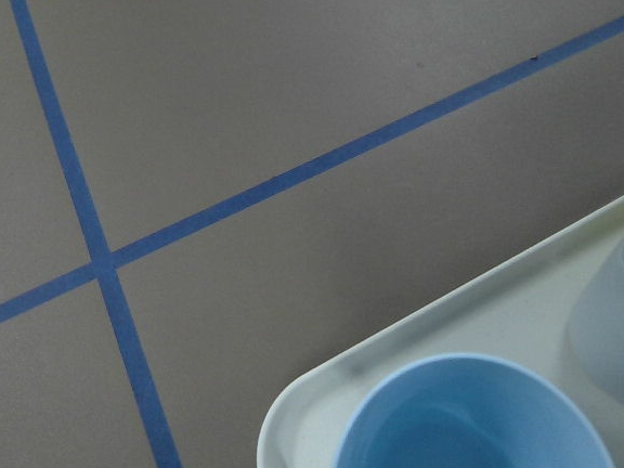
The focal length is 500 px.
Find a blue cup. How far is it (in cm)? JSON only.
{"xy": [465, 420], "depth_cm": 20.6}
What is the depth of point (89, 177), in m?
0.278
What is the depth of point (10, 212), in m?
0.271
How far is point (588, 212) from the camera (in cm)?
25.5
